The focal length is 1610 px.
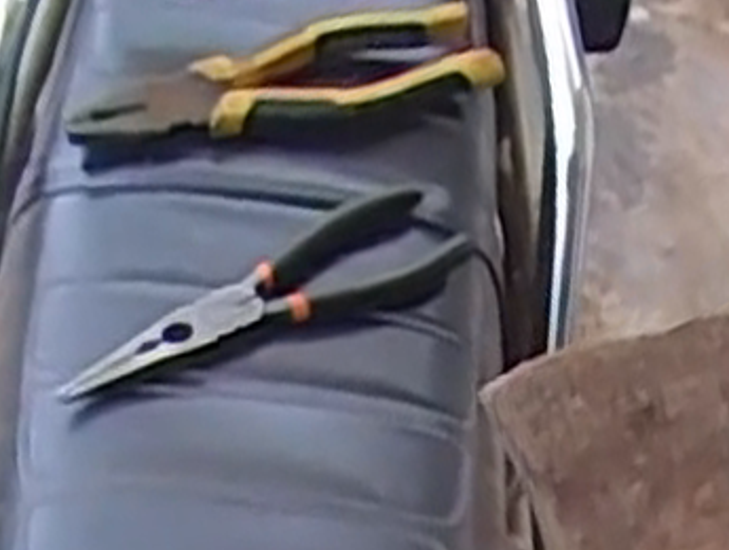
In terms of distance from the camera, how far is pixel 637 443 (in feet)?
1.270

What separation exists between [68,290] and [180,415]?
80 mm

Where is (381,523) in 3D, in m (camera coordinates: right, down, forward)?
(0.006, 0.093, 0.603)

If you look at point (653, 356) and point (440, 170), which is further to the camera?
point (440, 170)

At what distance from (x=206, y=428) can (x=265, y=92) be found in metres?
0.187

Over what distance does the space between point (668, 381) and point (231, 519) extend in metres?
0.240

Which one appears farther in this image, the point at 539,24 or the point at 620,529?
the point at 539,24

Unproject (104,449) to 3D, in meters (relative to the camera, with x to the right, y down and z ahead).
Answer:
(-0.097, 0.065, 0.597)

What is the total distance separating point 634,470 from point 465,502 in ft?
0.774

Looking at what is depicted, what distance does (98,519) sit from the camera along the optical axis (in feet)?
1.872

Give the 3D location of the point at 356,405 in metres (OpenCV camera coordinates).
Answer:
(-0.003, 0.052, 0.637)

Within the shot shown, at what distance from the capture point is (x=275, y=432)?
0.618 metres

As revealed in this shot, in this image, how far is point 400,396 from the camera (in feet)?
2.124

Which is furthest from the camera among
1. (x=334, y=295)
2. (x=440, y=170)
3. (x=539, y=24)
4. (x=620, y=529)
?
(x=539, y=24)

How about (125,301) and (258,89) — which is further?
(258,89)

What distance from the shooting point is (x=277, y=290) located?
0.657 meters

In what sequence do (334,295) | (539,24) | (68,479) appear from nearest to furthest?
(68,479) < (334,295) < (539,24)

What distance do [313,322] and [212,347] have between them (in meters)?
0.044

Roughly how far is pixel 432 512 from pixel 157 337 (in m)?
0.127

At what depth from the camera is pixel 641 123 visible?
245.2cm

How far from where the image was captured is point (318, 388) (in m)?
0.635

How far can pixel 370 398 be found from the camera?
25.26 inches

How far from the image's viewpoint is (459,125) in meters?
0.767
